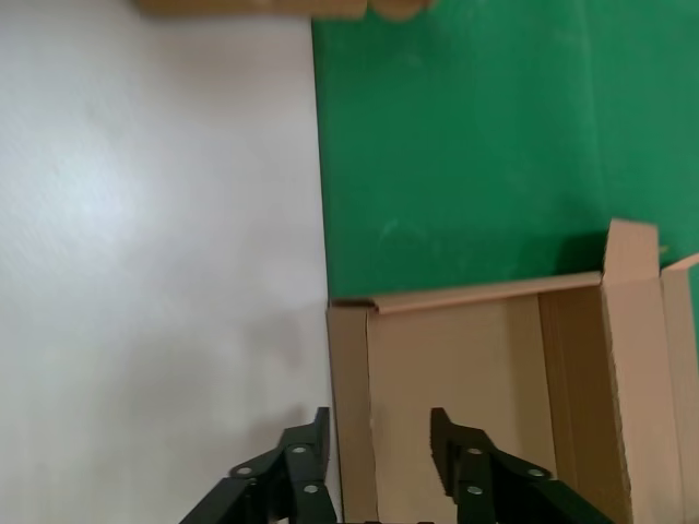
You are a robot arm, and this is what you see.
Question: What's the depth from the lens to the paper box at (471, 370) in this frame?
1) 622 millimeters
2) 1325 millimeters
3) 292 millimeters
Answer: 3)

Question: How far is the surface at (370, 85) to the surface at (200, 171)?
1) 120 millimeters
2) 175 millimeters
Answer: 1)

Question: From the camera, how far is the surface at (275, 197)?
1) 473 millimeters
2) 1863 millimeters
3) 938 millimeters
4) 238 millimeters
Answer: 4)

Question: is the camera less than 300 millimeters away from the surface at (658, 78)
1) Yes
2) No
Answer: 2)

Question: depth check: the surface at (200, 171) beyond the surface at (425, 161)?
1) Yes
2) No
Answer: 2)

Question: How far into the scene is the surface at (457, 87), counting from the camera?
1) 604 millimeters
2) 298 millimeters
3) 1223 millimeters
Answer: 2)

